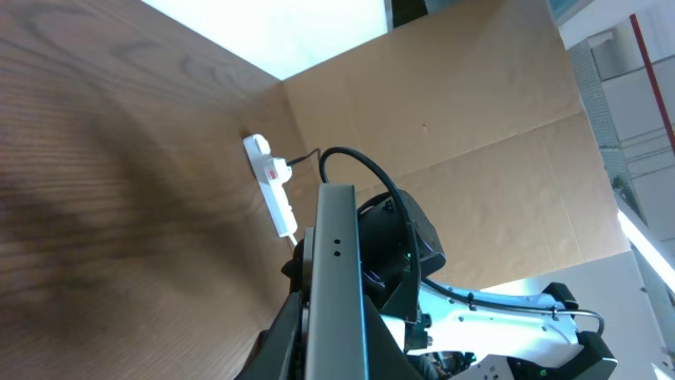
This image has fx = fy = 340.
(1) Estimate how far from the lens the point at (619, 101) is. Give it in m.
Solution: I'd say 2.659 meters.
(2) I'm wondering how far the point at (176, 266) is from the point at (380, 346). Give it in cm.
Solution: The distance is about 38.2 centimeters.
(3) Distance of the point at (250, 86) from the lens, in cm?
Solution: Somewhere near 82.7 centimeters.
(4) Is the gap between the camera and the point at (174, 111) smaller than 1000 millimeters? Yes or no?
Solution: Yes.
